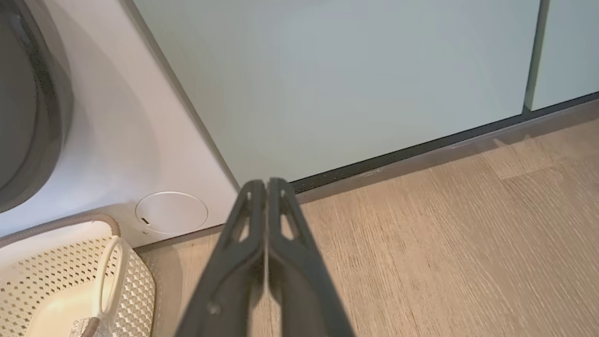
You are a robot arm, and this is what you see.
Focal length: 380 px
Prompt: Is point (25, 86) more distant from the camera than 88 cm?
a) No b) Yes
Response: a

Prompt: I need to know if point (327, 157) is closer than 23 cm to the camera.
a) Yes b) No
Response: b

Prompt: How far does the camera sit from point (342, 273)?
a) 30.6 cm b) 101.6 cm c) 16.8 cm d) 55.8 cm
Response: d

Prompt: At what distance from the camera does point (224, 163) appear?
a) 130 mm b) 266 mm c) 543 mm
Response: c

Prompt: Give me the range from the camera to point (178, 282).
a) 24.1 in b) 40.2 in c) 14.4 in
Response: a

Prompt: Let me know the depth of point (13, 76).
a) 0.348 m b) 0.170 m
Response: a

